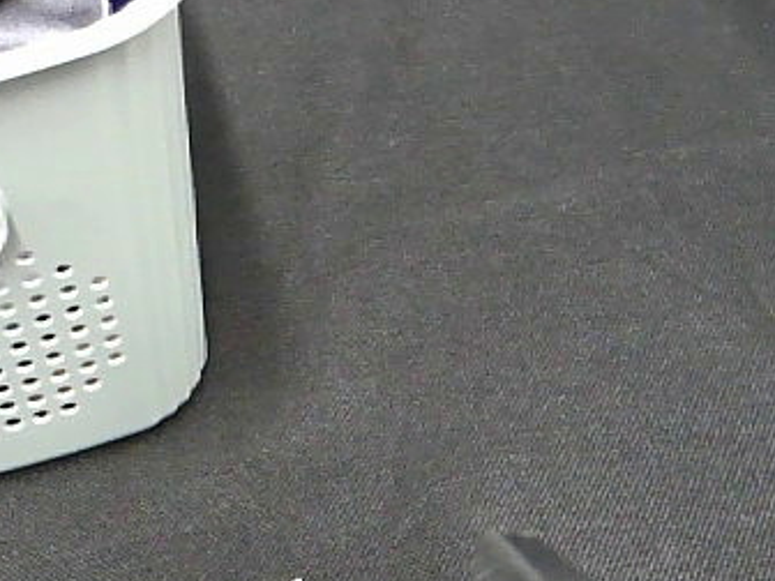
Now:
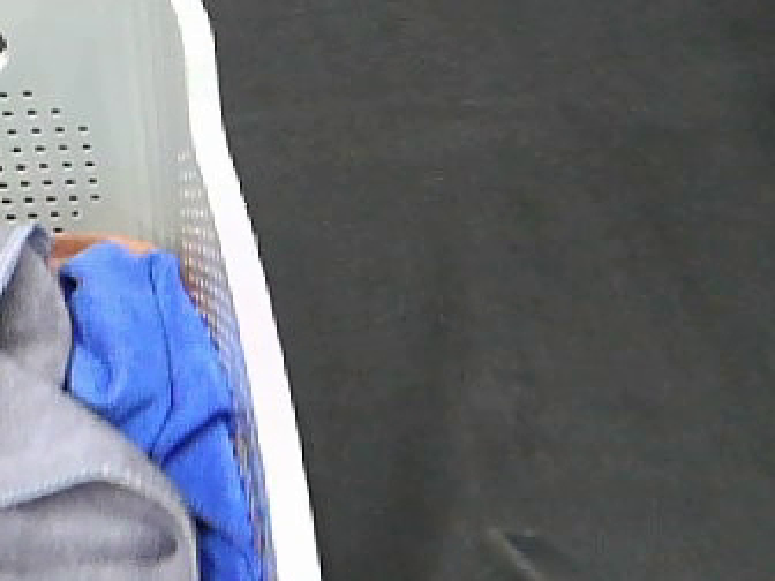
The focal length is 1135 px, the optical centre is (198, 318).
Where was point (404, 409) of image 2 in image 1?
[305, 46]
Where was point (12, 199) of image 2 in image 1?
out of view
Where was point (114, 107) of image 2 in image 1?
out of view
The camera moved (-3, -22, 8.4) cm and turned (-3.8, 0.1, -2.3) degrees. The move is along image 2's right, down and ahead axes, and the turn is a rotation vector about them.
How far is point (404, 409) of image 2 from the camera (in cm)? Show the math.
In image 1: (305, 46)
Lens distortion: small
With the camera's turn undone = (305, 46) rotated by (3.8, -0.1, 2.3) degrees = (317, -30)
Shift in y = -30 - 409 = -439 px
Pixels from centre = -30 - 318 = -348 px
Depth = (focal length * move down - pixels from centre * move ahead) / shift = (1135 * (-22) - (-348) * 8.4) / (-439) = (-24970 - (-2923.2)) / (-439) = -22046.8 / (-439) = 50.2 cm
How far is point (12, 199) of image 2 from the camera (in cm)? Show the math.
In image 1: out of view, so can't triangulate
Depth by eye ≈ 52.2 cm
